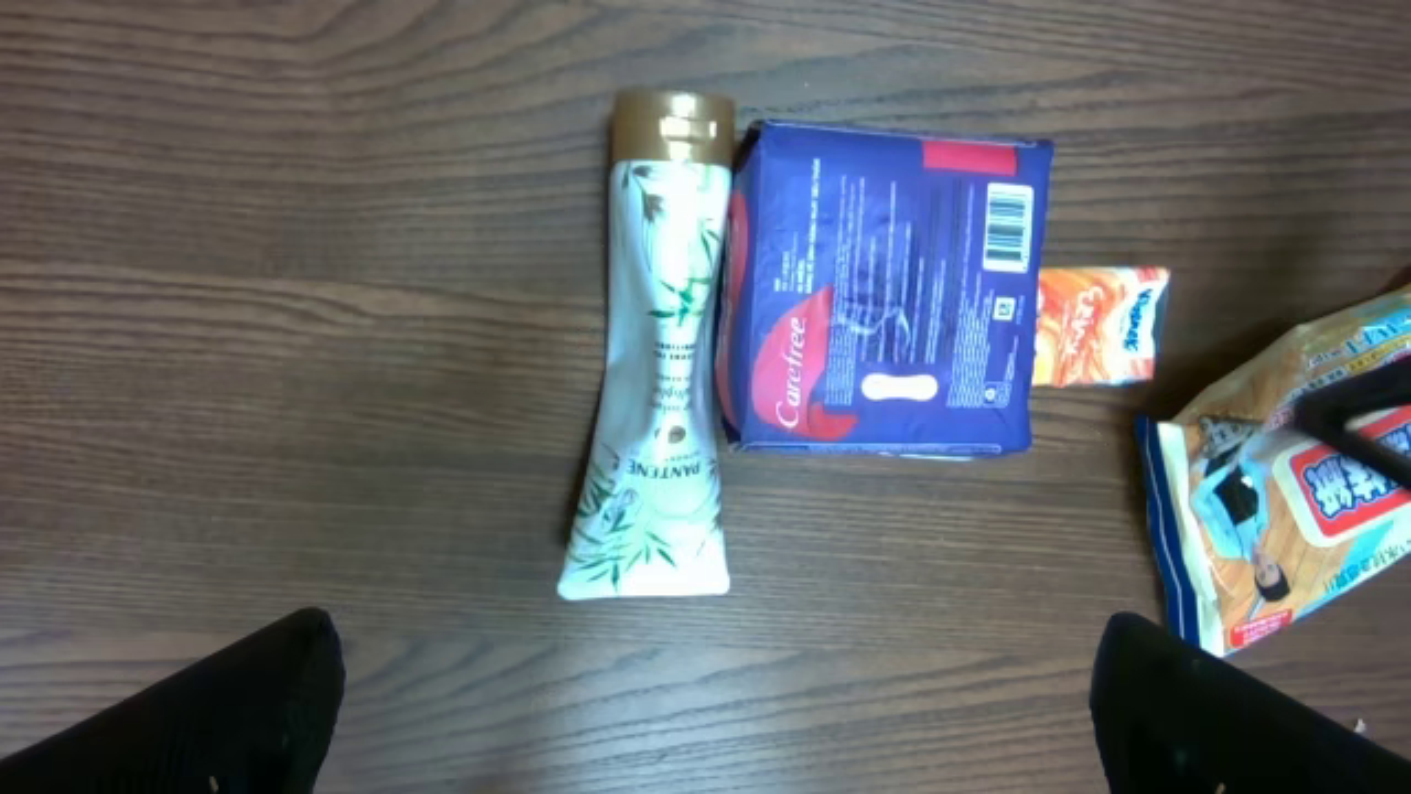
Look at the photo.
Question: Is the x-value of the snack packet at <1282, 521> larger than that of the blue pack at <874, 351> in the image?
A) no B) yes
Answer: B

Question: So that the arms' paths don't cross, which object should the left-hand arm in the image handle, the snack packet at <1282, 521> or the blue pack at <874, 351>?
A) the snack packet B) the blue pack
Answer: B

Question: If the items were listed from top to bottom as they appear in the image, would the blue pack at <874, 351> come before the snack packet at <1282, 521>?
A) no B) yes
Answer: B

